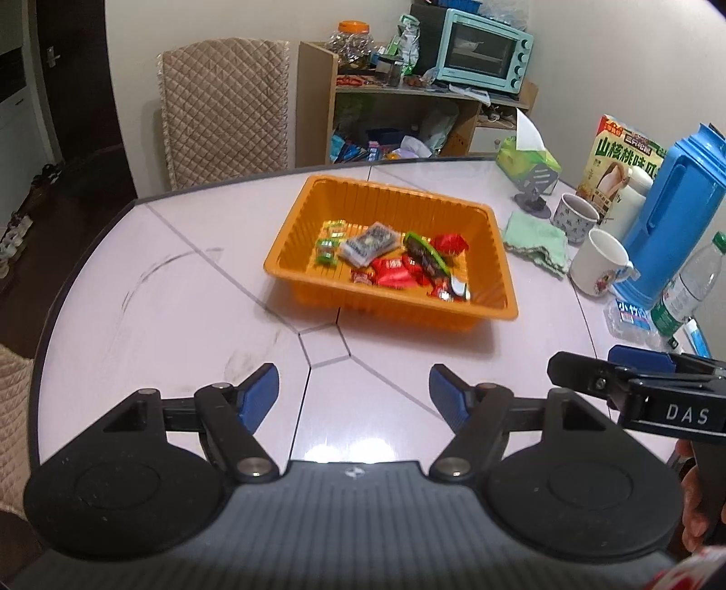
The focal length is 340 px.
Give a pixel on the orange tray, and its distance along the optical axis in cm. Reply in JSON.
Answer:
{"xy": [389, 304], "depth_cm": 36.6}

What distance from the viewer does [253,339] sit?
359 mm

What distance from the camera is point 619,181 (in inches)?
21.20

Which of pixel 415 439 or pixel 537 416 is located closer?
pixel 537 416

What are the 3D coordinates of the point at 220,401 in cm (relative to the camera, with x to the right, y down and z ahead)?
(-3.8, 3.2, 8.6)

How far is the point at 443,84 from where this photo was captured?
106.1 cm

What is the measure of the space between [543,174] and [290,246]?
526mm

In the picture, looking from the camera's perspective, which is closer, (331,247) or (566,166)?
(331,247)

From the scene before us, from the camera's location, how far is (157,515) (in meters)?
0.040

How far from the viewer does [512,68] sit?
3.541ft

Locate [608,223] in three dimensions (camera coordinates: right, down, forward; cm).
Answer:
(51.6, -12.9, 53.8)

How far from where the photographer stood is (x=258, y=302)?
39.3cm

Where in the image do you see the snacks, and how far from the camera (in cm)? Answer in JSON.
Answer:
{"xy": [389, 261], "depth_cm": 42.2}

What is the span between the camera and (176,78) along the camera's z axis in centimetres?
80.7

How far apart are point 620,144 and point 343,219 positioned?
60.2cm

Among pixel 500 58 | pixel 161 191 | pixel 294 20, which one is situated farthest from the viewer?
pixel 161 191

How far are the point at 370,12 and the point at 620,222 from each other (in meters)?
1.194

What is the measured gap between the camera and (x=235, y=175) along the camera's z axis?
1122 mm

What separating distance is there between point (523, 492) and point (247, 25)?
1.396 m
